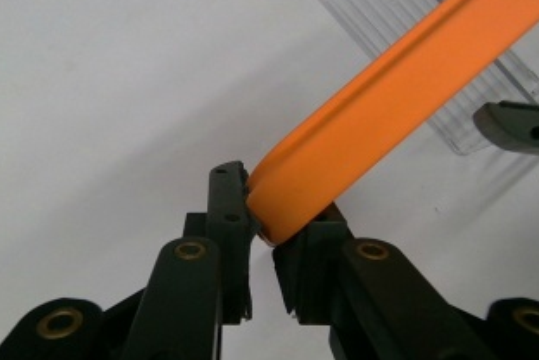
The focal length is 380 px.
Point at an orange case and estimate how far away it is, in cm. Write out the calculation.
Pixel: (355, 128)
Endpoints: (367, 68), (417, 126)
Size in pixels = sqrt((417 - 367)**2 + (126 - 68)**2) = 77 px
Physical size ~ 1.7 cm
Depth = focal length * physical size / size in pixels = 380 * 1.7 / 77 = 8.4 cm
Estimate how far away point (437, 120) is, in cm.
27.3
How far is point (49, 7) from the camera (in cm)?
26.9
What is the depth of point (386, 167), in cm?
26.7
